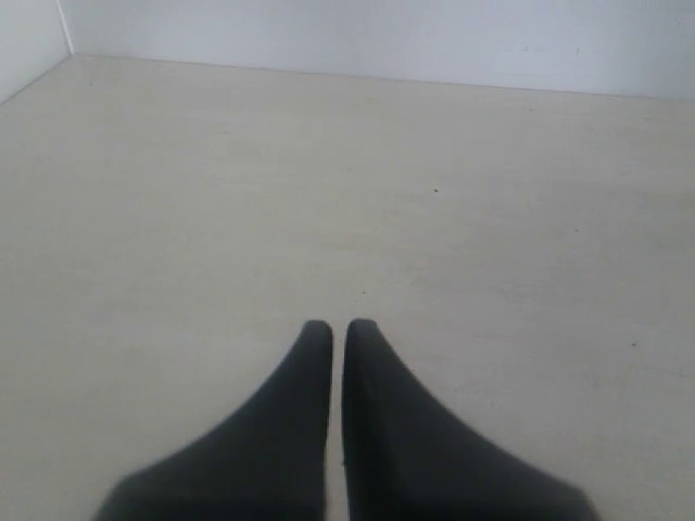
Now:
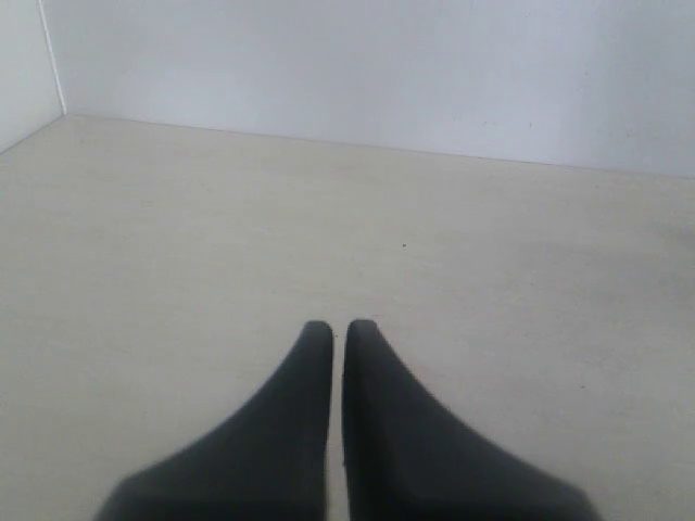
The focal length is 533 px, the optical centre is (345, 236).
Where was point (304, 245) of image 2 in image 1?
[327, 193]
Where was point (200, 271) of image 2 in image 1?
[218, 224]
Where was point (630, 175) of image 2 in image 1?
[684, 103]
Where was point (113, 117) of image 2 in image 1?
[122, 56]
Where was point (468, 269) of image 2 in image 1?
[505, 215]
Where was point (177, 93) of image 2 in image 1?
[187, 28]
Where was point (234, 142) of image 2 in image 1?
[249, 80]
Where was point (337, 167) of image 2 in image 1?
[360, 105]
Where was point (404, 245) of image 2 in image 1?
[435, 190]
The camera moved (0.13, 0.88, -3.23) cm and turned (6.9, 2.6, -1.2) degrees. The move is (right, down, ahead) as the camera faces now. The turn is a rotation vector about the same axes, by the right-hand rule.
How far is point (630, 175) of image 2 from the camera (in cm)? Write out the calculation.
Same point in image 1: (684, 103)
Lens distortion: small
With the camera's turn undone = (684, 103) rotated by (-6.9, -2.6, 1.2) degrees = (646, 179)
Parallax in x = 646 − 630 = 16 px
Pixels from centre = 646 − 345 = 301 px
Depth = (focal length × move right − pixels from centre × move ahead) / parallax = (533 × 0.13 − 301 × (-3.23)) / 16 = (69.29 − (-972.23)) / 16 = 1041.52 / 16 = 65.1 cm
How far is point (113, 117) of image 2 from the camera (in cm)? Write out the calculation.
Same point in image 1: (122, 56)
Lens distortion: small
With the camera's turn undone = (122, 56) rotated by (-6.9, -2.6, 1.2) degrees = (104, 117)
Parallax in x = 104 − 113 = -9 px, too small to triangulate
Estimated depth ≈ 72.3 cm
